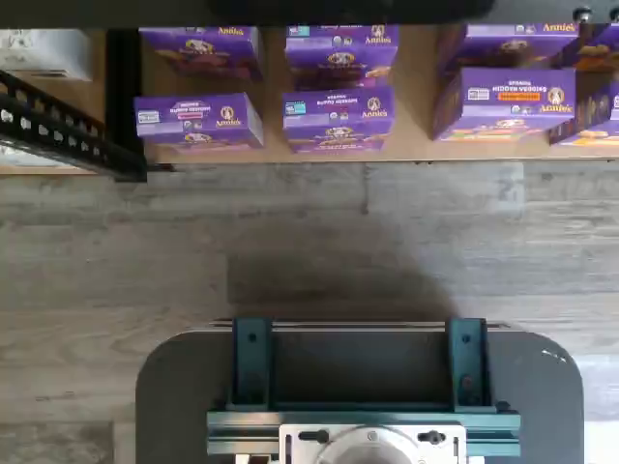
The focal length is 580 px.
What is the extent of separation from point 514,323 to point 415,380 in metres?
0.387

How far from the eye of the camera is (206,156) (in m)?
0.935

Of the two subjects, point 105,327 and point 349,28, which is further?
point 105,327

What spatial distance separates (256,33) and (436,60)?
0.278 metres

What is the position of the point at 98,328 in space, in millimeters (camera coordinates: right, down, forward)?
(-376, 147, 1004)

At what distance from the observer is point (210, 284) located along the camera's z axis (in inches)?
39.30

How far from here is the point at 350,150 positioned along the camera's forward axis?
902 millimetres

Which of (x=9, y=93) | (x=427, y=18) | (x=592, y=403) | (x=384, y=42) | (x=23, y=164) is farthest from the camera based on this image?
(x=592, y=403)

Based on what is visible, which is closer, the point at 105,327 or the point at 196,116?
the point at 196,116

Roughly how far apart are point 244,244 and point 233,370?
396mm

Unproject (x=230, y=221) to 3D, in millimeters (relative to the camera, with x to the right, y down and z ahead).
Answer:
(-149, -35, 998)

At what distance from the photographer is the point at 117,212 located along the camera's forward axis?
1003 millimetres

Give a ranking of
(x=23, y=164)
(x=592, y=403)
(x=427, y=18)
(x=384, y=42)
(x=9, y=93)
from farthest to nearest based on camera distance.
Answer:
(x=592, y=403)
(x=23, y=164)
(x=384, y=42)
(x=9, y=93)
(x=427, y=18)

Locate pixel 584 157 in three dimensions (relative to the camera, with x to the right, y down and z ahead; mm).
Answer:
(423, -135, 931)

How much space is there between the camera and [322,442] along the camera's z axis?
0.588 metres

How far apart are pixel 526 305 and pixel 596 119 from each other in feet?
1.143

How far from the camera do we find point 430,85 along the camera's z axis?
0.909 m

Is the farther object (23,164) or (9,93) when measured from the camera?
(23,164)

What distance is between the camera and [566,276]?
3.221 feet

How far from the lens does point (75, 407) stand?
100.7 cm

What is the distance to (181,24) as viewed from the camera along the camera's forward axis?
1.084 feet

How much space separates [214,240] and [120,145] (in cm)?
22.2

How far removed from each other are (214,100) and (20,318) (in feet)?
1.865
